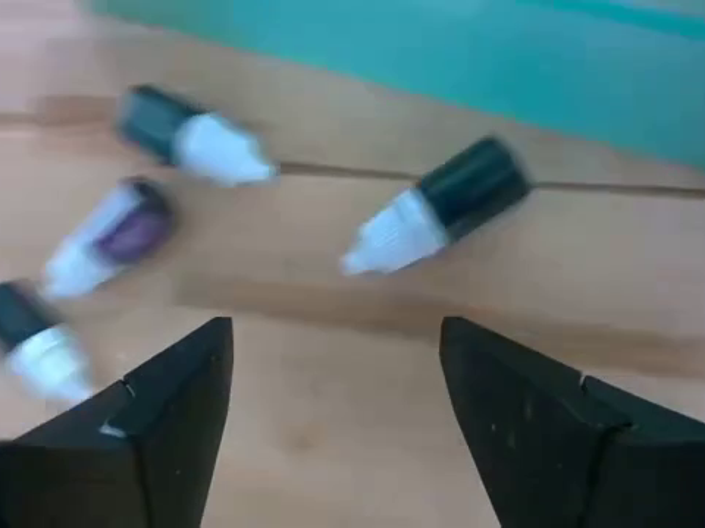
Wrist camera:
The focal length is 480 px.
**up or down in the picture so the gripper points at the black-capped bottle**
up

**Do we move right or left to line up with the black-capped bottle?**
right

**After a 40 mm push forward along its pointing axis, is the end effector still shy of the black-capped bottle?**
no

